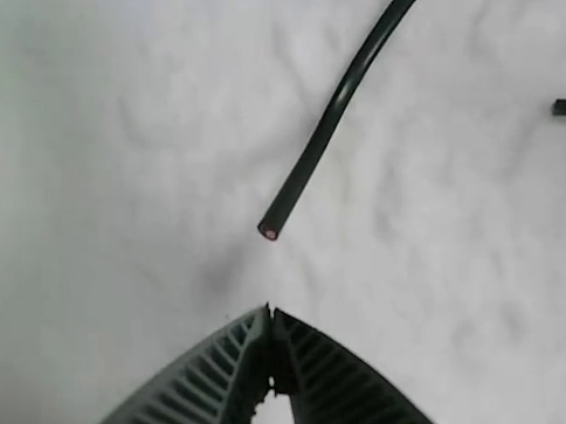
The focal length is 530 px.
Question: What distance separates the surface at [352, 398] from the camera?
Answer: 0.095 metres

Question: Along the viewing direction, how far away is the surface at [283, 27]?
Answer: 0.143 metres

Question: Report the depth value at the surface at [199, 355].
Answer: 0.106 metres

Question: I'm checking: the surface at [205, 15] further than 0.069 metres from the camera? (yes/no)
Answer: yes

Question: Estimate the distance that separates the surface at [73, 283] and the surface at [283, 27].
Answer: 0.094 metres

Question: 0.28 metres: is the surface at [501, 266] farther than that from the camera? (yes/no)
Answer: no

